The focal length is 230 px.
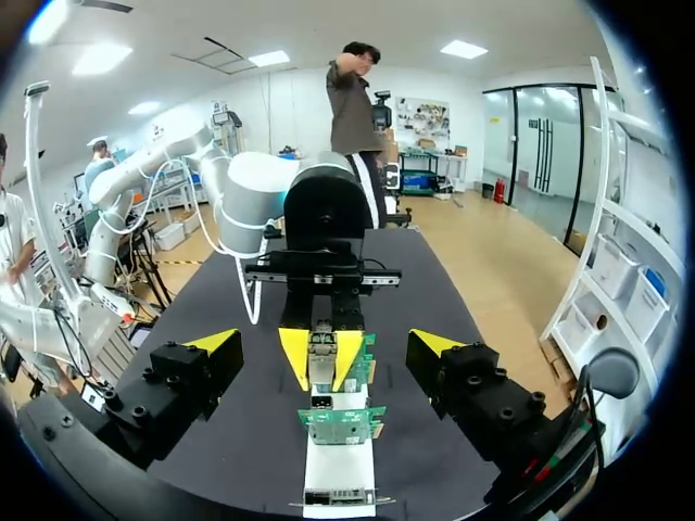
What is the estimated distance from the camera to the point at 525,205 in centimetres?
287.0

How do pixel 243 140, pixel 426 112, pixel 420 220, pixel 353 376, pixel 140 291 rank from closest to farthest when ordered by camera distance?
pixel 353 376, pixel 140 291, pixel 420 220, pixel 426 112, pixel 243 140

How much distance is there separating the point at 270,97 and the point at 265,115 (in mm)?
362

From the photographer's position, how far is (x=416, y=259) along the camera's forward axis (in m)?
0.573

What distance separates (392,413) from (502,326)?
54.21 inches

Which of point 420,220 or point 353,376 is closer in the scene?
point 353,376

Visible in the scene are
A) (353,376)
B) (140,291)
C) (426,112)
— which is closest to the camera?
(353,376)

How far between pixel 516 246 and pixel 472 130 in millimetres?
2760

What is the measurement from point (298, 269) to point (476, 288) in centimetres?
174.4

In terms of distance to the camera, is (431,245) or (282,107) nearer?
(431,245)

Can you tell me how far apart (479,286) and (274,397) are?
68.77 inches

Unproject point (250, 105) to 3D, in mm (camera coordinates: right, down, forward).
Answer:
(-1486, -2650, 3303)

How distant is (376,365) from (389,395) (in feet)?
0.191

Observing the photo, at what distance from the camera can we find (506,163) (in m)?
3.062

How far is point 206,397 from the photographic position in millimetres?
69

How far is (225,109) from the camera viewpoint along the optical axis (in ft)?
10.819

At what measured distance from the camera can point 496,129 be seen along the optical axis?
118.75 inches

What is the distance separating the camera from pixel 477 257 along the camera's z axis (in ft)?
6.094

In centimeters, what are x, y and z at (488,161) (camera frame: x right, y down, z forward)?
(306.6, -182.6, 351.4)

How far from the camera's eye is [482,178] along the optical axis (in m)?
3.813

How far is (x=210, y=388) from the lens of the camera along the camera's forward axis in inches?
2.84

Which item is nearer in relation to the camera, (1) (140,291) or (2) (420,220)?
(1) (140,291)

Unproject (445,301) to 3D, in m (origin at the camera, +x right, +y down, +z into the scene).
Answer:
(0.233, 0.099, 0.427)
